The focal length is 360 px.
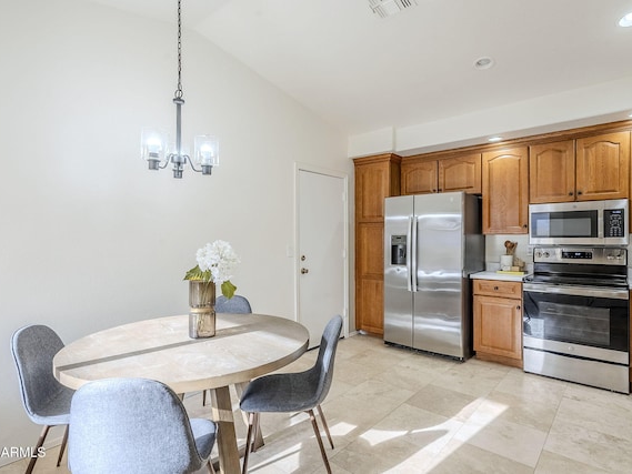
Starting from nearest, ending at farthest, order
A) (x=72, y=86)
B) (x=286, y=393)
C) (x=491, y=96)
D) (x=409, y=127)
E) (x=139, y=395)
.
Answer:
(x=139, y=395) → (x=286, y=393) → (x=72, y=86) → (x=491, y=96) → (x=409, y=127)

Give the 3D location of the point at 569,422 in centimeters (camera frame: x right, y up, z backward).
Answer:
(174, -128, -242)

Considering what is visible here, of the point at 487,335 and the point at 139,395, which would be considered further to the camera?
the point at 487,335

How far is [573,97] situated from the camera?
3.08 metres

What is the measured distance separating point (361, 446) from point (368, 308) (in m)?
2.37

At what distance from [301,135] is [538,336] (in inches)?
120

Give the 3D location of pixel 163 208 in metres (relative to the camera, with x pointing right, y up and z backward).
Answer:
(-1.18, 0.22, -2.77)

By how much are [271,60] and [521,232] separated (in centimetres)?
298

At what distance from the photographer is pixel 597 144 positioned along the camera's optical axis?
3204 mm

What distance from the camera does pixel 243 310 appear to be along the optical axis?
101 inches

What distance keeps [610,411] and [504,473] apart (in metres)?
1.30

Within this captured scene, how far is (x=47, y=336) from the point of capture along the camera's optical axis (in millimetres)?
1962

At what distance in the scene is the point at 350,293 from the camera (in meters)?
4.53

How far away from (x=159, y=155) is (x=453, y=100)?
2.82 m

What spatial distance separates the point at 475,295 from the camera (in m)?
3.62

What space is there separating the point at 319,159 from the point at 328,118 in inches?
19.6

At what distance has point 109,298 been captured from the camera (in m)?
2.50

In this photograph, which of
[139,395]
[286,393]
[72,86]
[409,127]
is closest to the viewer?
[139,395]

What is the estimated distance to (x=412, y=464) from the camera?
202cm

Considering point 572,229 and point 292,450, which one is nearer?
point 292,450

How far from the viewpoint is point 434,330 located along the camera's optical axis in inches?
147

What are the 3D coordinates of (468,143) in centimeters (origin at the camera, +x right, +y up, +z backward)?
(165, 101, -384)
